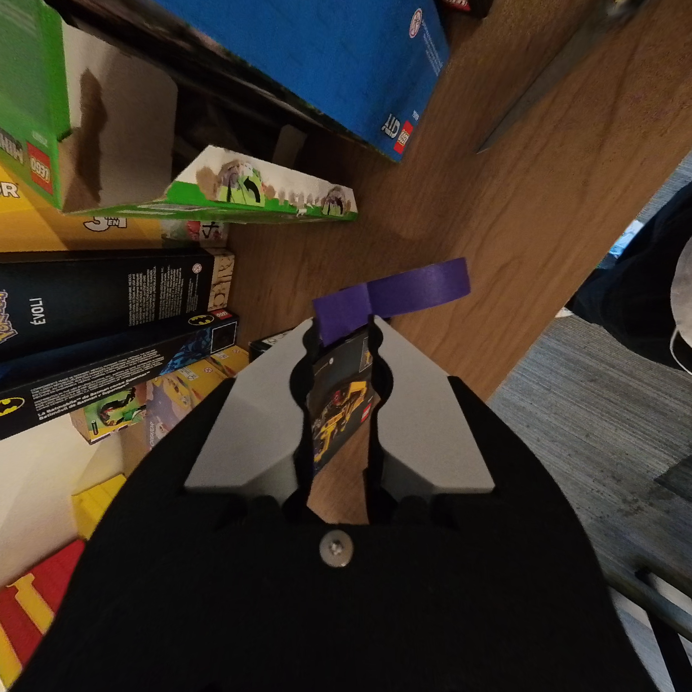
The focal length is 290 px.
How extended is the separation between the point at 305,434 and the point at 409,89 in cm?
23.2

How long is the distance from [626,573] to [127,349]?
219.4cm

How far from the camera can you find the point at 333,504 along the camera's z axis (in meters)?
0.413

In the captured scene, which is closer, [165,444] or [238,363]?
[165,444]

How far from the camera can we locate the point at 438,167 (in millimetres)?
233

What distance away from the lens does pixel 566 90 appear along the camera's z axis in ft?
0.613

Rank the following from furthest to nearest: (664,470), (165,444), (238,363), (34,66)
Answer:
(664,470) > (238,363) > (34,66) > (165,444)

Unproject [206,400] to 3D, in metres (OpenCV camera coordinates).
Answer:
(-0.041, 0.016, 0.086)

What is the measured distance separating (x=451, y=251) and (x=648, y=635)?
2.355m

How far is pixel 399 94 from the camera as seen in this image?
18.7 centimetres

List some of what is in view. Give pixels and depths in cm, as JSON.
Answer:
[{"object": "green box", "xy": [209, 194], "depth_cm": 14.2}]

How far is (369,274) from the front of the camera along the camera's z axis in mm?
288

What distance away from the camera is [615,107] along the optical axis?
179 mm

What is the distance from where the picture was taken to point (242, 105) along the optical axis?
20.9cm

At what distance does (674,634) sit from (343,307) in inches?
89.56

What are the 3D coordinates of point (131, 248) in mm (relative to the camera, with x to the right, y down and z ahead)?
(-199, -90, 269)

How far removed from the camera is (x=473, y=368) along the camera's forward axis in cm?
26.7

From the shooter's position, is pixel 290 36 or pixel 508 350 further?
pixel 508 350
